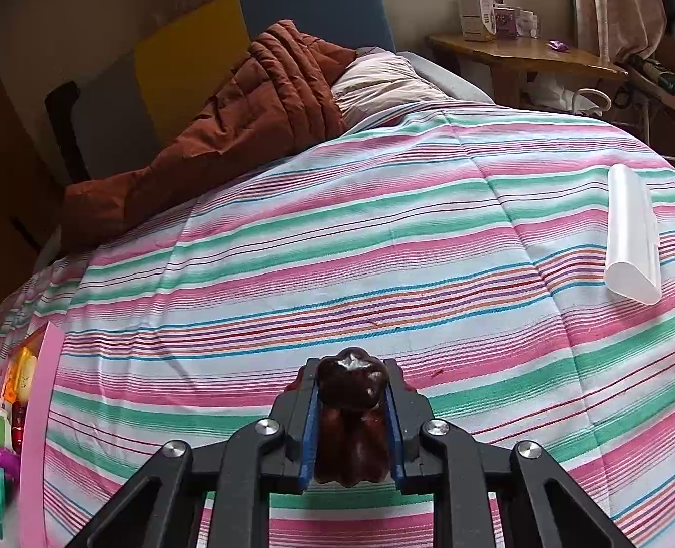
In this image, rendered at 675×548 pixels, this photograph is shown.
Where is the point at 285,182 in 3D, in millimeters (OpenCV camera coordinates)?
(-57, -101, 328)

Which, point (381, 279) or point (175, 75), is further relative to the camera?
point (175, 75)

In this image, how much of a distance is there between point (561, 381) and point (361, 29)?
2.949 feet

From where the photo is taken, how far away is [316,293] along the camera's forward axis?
0.222 m

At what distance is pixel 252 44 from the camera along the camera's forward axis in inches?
17.49

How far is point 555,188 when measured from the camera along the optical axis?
0.751 feet

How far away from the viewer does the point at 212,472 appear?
0.063 m

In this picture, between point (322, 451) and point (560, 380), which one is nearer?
point (322, 451)

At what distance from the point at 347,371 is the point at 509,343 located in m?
0.115

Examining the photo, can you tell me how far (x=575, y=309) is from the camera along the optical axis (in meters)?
0.154

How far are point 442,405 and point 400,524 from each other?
68 mm

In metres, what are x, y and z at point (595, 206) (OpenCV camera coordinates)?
(0.231, -0.065, 0.200)

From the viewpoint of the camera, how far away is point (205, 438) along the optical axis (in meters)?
0.164

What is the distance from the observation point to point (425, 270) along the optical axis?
0.210 metres

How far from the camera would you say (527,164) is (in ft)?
0.851

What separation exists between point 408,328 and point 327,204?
150 millimetres

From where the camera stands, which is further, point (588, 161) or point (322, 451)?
point (588, 161)

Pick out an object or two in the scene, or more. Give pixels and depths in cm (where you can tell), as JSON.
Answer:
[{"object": "white tube-like case", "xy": [633, 236]}, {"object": "wooden side table", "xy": [517, 51], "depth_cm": 54.6}]
